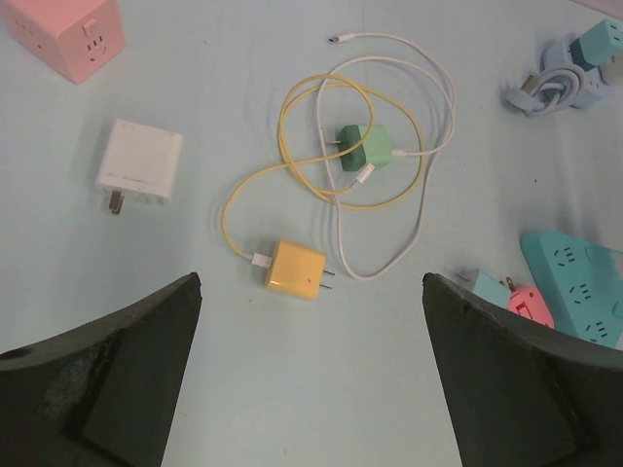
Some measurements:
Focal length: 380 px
If you rotated this photo by 180 degrees, would the pink cube socket be the higher of the two, compared with the white charger?
no
Is more or less of the white charger found on the photo's right half than on its left half?
less
If the pink cube socket were pushed directly away from the green plug at pixel (365, 148), would it move to the right or left in the image?
left
If this photo were printed as a transparency, would the pink cube socket appear on the left or right when viewed face-up?
left
Reading the picture as a north-up map, is the pink cube socket further south than the yellow plug at pixel (295, 268)?
no
If a divider were set up midway between the white charger and the green plug at pixel (365, 148), which compartment would the white charger end up in, from the camera's view: right or left?
left
